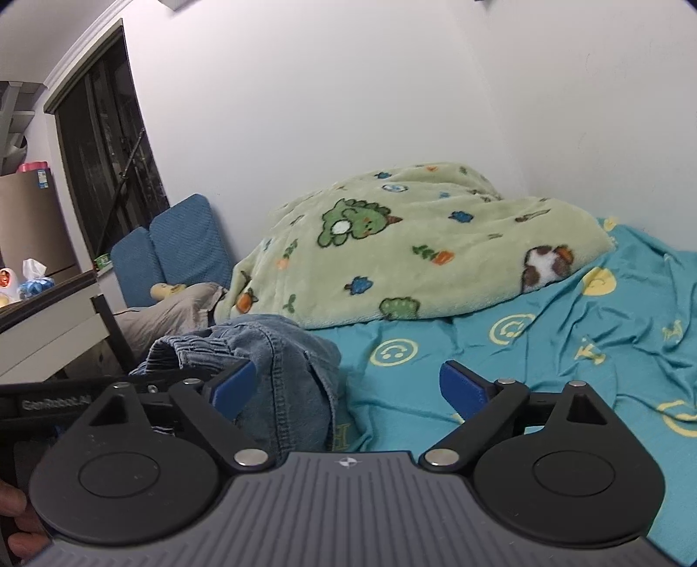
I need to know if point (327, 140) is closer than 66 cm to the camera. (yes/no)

No.

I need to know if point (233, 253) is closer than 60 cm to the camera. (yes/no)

No.

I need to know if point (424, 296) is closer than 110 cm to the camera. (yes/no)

Yes.

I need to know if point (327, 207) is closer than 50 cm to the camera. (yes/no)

No.

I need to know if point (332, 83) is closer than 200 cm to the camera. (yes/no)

Yes.

